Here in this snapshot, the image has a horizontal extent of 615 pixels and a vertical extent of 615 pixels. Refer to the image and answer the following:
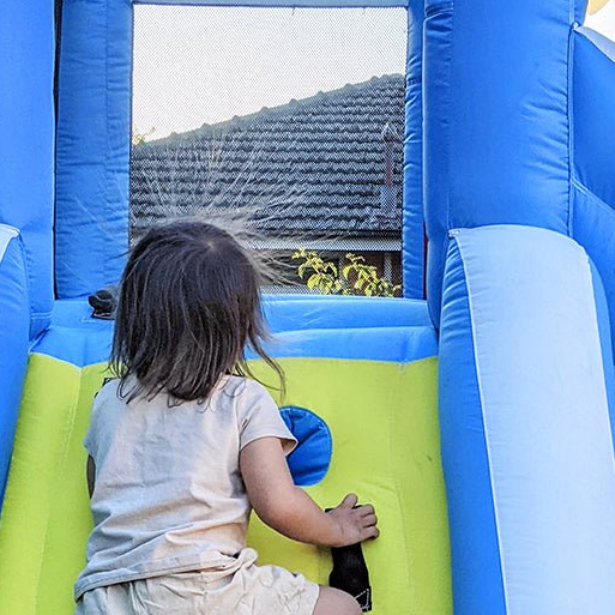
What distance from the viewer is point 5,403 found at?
202 centimetres

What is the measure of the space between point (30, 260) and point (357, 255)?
268cm

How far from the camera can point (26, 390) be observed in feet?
6.98

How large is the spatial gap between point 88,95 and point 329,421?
1.69 m

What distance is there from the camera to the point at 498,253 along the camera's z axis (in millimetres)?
1946

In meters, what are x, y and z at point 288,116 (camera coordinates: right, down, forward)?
(-0.05, -0.51, 3.51)

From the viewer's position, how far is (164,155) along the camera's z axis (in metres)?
3.50

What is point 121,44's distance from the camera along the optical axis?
3469 millimetres

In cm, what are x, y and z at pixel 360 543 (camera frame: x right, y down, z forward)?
(8, 35, 190)

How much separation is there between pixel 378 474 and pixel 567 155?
59cm

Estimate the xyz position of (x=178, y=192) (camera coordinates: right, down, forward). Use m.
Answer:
(-0.34, -0.30, 3.47)

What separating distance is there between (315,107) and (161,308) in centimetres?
185

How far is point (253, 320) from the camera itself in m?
1.87

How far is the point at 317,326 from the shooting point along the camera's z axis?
234 centimetres

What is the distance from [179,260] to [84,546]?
46 centimetres

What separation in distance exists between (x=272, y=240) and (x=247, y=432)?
2.77 ft

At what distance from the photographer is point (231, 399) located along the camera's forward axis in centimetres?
183

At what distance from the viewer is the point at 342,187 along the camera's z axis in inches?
149
